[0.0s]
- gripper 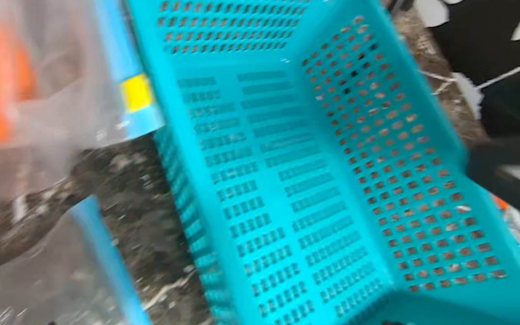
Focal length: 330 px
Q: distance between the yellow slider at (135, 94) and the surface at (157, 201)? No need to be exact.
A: ~13cm
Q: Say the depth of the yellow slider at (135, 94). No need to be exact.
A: ~14cm
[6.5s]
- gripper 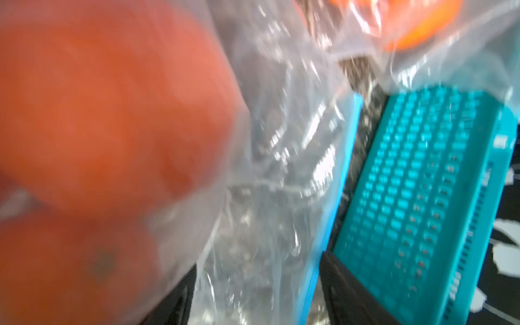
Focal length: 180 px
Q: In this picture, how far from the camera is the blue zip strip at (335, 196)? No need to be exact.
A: ~22cm
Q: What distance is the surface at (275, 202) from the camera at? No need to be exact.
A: ~17cm
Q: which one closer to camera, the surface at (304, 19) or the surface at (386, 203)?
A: the surface at (304, 19)
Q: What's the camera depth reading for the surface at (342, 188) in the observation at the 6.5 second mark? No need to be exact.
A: ~23cm
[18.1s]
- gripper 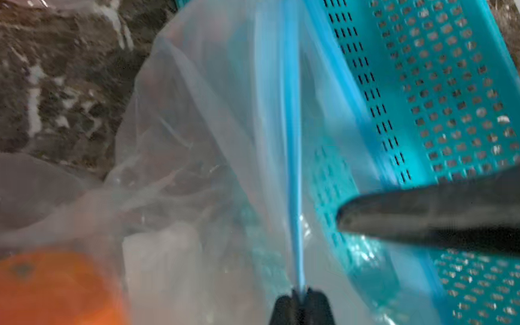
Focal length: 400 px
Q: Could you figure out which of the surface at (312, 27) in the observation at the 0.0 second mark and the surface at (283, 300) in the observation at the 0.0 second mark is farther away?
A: the surface at (312, 27) in the observation at the 0.0 second mark
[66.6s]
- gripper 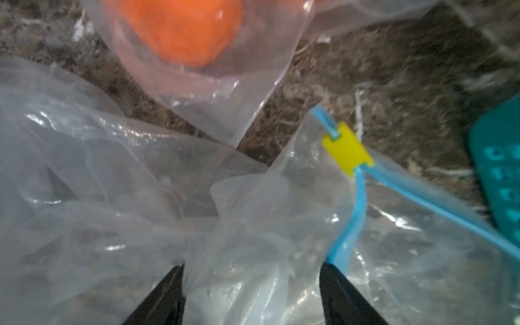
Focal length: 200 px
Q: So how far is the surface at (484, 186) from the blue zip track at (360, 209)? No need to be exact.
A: ~7cm
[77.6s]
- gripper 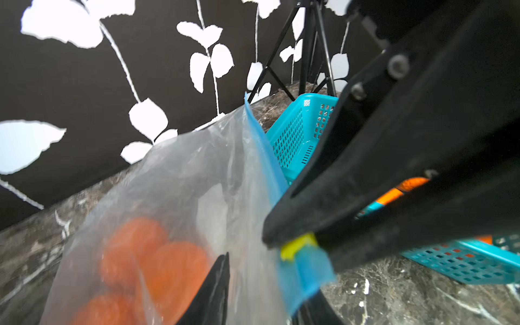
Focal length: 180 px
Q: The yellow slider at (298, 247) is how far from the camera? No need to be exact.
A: ~5cm
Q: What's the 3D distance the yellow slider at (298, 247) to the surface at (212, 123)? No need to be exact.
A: ~56cm
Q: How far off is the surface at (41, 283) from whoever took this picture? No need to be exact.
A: ~25cm
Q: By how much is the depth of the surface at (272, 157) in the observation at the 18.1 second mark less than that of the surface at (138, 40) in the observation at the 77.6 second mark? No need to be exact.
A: 25cm
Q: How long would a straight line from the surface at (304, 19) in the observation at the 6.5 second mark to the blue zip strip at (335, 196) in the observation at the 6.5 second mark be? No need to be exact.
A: ~18cm
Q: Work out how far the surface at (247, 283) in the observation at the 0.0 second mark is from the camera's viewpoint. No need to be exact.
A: ~16cm
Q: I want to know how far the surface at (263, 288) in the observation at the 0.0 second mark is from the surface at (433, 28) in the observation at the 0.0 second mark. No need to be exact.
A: ~69cm
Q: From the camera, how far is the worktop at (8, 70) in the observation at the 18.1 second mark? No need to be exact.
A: ~23cm
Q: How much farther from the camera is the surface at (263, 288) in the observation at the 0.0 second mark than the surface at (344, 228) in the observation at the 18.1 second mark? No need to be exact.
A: 18cm
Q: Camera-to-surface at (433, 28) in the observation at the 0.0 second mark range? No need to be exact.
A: ~75cm
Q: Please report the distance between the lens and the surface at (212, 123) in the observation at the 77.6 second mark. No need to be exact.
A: ~58cm
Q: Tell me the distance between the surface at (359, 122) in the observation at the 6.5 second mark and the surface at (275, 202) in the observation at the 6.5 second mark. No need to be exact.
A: ~15cm
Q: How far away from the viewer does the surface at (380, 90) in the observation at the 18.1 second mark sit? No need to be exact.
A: ~38cm
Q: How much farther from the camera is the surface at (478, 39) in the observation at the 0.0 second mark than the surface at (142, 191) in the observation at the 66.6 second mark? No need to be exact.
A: 56cm
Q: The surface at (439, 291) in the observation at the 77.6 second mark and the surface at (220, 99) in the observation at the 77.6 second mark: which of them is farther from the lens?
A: the surface at (220, 99) in the observation at the 77.6 second mark
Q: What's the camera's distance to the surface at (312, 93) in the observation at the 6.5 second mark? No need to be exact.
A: ~18cm
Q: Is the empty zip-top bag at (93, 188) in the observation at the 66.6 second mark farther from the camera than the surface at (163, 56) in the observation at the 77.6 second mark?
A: no
